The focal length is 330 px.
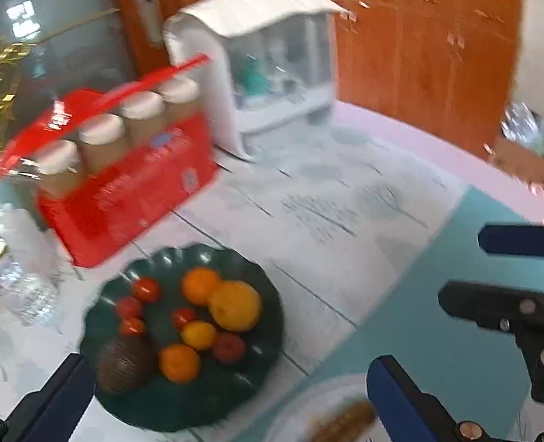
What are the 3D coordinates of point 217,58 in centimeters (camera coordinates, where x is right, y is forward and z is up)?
(-7.4, 45.9, 25.0)

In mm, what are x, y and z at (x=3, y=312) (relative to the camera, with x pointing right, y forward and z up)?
(-422, 385, -133)

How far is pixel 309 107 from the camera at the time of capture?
1.938 ft

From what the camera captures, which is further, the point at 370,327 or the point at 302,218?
the point at 302,218

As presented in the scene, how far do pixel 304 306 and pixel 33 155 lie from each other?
0.368m

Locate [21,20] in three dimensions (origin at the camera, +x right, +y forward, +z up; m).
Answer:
(-0.385, 0.355, 0.354)

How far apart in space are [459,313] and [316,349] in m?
0.231

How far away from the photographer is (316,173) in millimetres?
569

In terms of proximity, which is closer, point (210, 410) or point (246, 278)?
point (210, 410)

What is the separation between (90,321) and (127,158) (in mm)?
213

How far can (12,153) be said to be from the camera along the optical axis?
0.966 ft

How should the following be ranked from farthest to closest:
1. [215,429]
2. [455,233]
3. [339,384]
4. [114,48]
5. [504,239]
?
[114,48] → [455,233] → [339,384] → [215,429] → [504,239]

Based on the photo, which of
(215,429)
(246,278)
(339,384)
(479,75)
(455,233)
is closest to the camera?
(215,429)

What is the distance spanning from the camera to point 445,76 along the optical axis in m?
1.601

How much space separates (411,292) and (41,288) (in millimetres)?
501

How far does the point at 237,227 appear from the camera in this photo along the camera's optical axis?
1.588 feet

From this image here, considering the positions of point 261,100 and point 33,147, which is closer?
point 33,147

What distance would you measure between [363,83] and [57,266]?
212.7 centimetres

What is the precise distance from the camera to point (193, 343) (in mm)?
316

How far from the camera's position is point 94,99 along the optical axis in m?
0.358

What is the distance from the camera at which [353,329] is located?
0.353m

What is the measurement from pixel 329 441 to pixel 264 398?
0.087 meters

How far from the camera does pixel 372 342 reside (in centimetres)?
33.8
